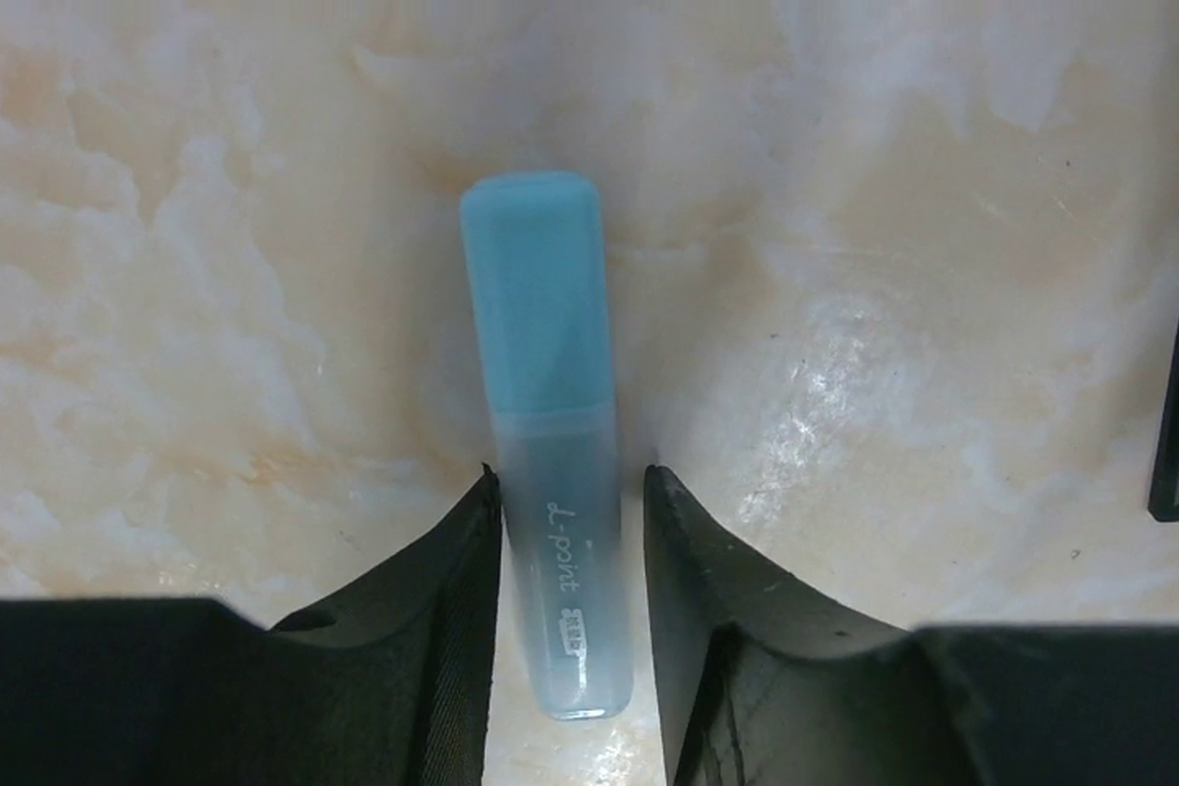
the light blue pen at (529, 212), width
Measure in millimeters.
Somewhere near 22 mm.
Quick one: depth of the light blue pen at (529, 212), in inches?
Depth: 5 in.
